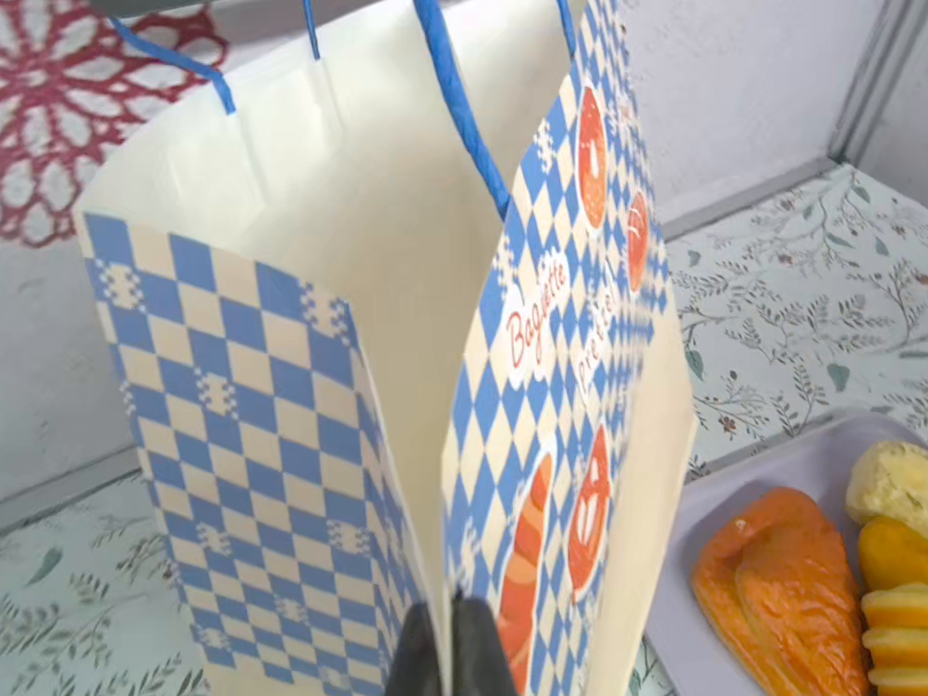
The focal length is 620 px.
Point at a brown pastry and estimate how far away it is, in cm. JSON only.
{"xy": [775, 589], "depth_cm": 36.2}
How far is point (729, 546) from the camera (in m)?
0.400
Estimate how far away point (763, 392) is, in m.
0.520
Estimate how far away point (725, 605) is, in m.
0.376
